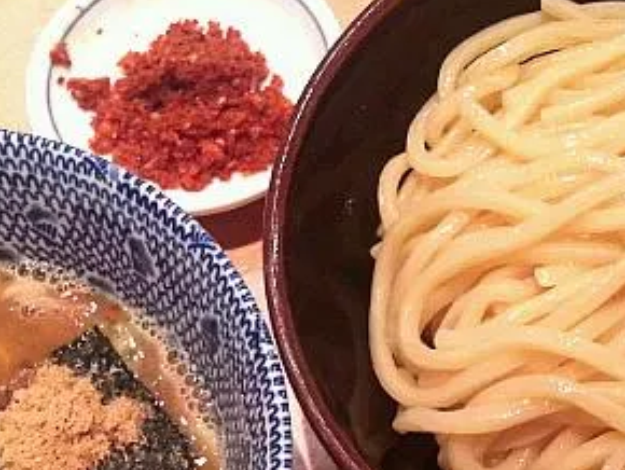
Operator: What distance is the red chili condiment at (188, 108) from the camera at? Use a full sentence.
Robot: The estimated depth of the red chili condiment at (188, 108) from the camera is 517 millimetres.
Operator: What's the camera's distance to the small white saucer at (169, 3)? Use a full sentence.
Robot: The scene depth at the small white saucer at (169, 3) is 550 millimetres.
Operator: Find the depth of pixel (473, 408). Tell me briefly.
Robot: Pixel (473, 408) lies at roughly 409 millimetres from the camera.
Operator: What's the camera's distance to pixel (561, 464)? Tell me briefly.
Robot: The camera is separated from pixel (561, 464) by 408 millimetres.
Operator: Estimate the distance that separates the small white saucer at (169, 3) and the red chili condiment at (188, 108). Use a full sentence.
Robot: The 3D distance between the small white saucer at (169, 3) and the red chili condiment at (188, 108) comes to 52 millimetres.
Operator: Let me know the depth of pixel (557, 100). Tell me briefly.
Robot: The distance between the lens and pixel (557, 100) is 439 millimetres.
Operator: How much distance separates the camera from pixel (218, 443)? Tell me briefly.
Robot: The camera is separated from pixel (218, 443) by 421 millimetres.
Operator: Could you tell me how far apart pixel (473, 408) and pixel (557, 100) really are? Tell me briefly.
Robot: Pixel (473, 408) and pixel (557, 100) are 87 millimetres apart.
